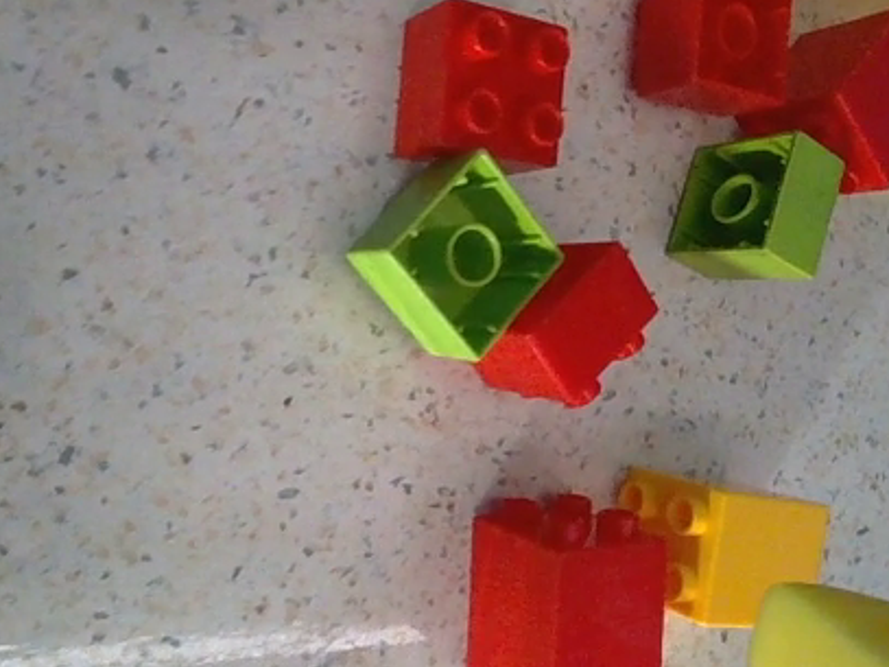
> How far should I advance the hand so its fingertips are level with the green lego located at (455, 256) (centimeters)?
10
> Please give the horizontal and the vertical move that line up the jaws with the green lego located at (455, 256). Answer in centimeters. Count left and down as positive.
(-2, 0)
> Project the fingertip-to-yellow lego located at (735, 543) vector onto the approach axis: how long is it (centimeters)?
9
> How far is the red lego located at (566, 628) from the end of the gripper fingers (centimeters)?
10
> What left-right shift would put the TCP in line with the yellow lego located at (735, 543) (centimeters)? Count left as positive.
-9
